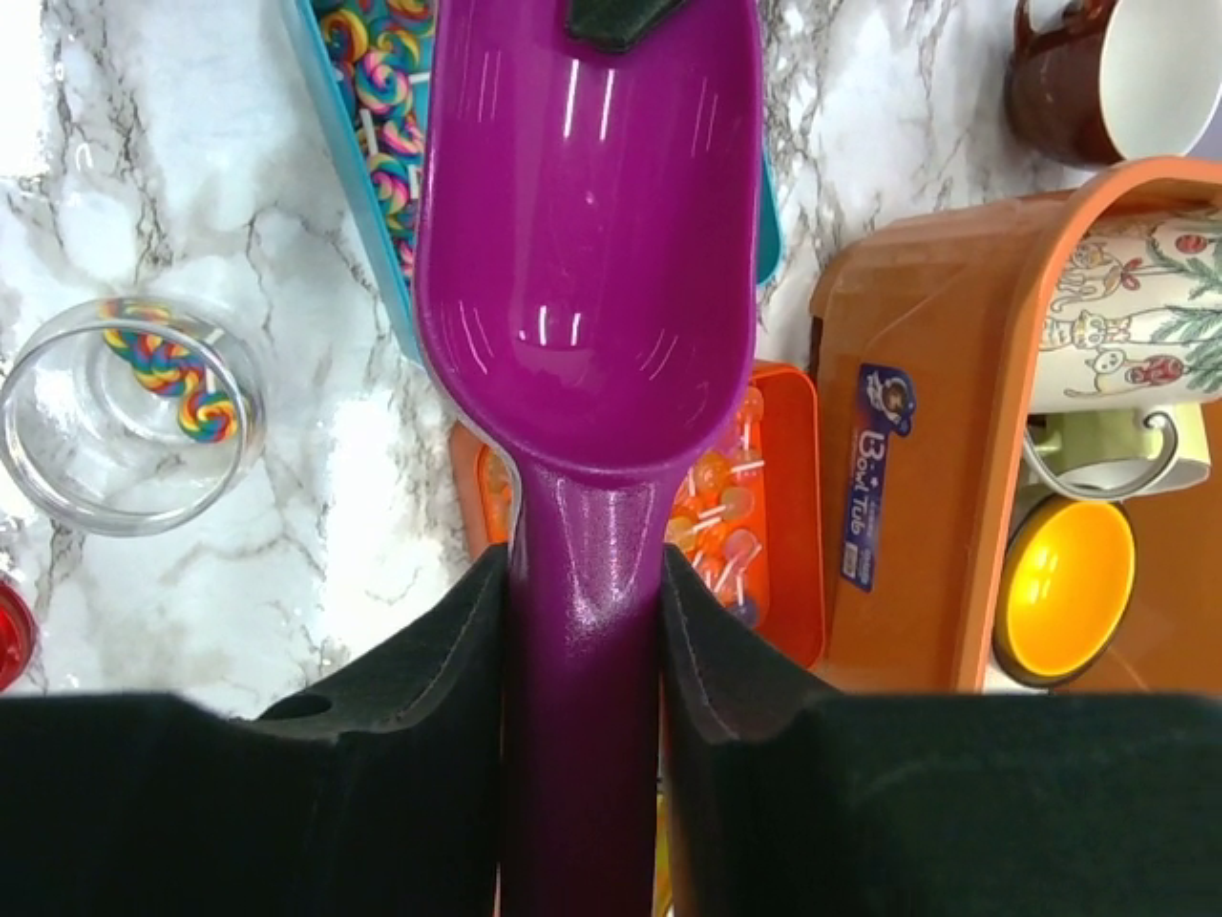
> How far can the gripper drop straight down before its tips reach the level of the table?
9.5 in
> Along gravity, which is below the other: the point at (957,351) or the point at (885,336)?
the point at (885,336)
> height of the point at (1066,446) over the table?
3.1 in
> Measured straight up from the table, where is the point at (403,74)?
0.6 in
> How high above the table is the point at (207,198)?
0.0 in
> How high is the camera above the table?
14.7 in
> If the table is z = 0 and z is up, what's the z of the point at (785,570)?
1.0 in
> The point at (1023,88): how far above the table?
0.8 in
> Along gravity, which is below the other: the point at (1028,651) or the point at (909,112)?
the point at (909,112)
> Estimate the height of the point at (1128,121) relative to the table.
2.8 in
